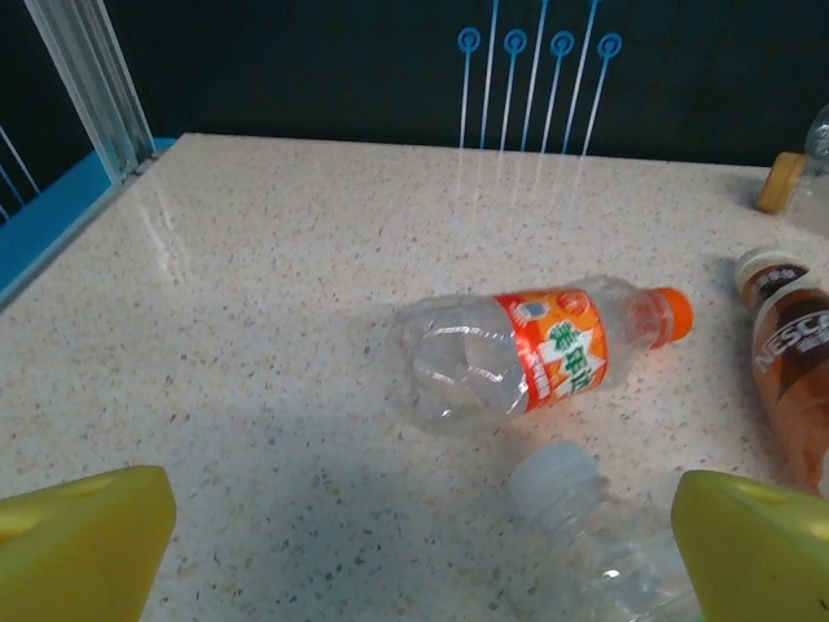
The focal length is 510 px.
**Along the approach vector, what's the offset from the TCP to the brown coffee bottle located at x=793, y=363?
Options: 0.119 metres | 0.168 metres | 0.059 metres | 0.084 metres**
0.119 metres

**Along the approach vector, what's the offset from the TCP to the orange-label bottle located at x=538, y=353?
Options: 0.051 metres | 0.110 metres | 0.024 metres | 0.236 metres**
0.110 metres

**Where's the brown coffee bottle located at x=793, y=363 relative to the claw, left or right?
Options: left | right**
right

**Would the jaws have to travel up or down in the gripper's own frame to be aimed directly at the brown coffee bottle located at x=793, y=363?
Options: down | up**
down

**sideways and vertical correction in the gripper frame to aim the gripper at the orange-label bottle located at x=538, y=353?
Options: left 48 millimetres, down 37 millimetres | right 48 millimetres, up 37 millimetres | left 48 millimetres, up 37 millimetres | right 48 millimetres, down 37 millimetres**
right 48 millimetres, down 37 millimetres

